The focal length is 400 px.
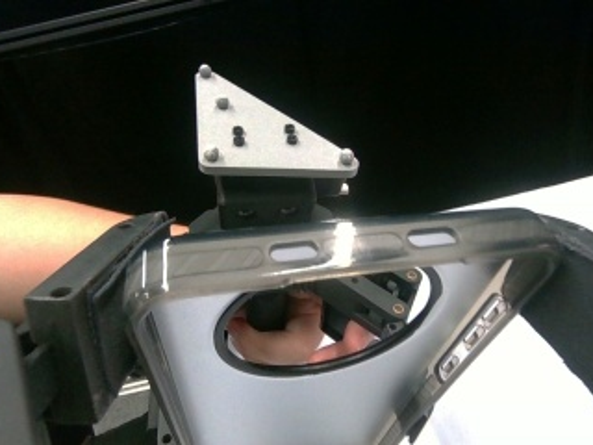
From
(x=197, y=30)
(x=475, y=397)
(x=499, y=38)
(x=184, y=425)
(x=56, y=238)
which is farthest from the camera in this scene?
(x=499, y=38)

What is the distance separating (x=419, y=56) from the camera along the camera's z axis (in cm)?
101.7

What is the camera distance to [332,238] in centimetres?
7.8

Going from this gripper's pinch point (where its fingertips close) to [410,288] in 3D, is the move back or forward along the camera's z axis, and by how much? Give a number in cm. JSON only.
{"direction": "forward", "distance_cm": 6.2}

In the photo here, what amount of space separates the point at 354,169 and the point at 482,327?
0.236 ft

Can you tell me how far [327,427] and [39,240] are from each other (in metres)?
0.287

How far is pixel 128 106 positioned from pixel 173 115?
100 mm

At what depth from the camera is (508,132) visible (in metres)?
1.144

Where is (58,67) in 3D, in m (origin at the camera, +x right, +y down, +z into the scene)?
(-0.526, -0.342, 0.898)

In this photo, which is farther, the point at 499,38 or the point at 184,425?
the point at 499,38

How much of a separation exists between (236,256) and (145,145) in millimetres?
1001

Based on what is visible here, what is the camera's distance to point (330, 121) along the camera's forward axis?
1.036 meters

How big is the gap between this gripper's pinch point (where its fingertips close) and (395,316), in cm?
6.6

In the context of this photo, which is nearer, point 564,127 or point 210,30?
point 210,30

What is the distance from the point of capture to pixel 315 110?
1019 mm

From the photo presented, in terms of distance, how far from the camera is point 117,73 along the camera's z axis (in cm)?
91.5

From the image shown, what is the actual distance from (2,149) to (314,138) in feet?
3.507

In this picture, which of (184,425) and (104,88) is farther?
(104,88)

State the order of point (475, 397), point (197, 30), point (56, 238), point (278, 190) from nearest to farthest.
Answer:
point (278, 190) < point (475, 397) < point (56, 238) < point (197, 30)

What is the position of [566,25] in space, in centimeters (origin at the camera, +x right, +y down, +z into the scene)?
(72.3, -52.9, 105.2)

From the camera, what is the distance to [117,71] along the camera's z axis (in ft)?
2.995

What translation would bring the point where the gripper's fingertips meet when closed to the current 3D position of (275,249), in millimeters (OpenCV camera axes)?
(-16, -4, -43)

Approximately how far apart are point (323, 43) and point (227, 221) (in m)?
0.910

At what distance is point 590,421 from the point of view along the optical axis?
0.210m

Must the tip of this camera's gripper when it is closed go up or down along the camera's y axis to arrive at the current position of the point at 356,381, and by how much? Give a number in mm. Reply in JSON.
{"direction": "down", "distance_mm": 39}

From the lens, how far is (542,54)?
3.522 feet

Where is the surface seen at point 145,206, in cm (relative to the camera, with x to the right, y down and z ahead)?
(-38.6, -4.0, 104.0)
